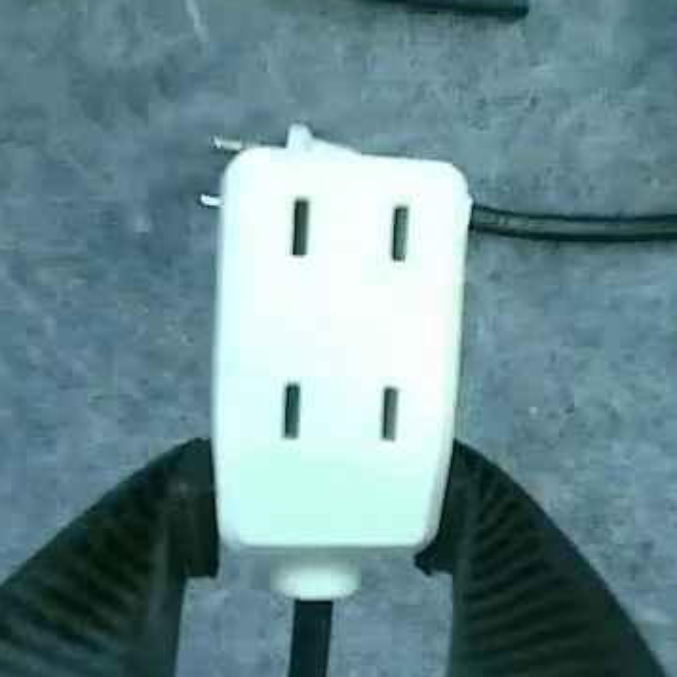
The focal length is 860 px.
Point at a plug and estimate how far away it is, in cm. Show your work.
Pixel: (341, 288)
Endpoints: (216, 361), (457, 371)
Size in pixels = √((457 - 216)² + (371 - 361)²) = 241 px
Real size ≈ 3.2 cm
Distance from the camera = focal length × real size / size in pixels = 860 × 3.2 / 241 = 11.4 cm
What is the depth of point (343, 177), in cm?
11.0
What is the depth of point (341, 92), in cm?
18.1
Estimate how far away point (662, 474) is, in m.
0.184
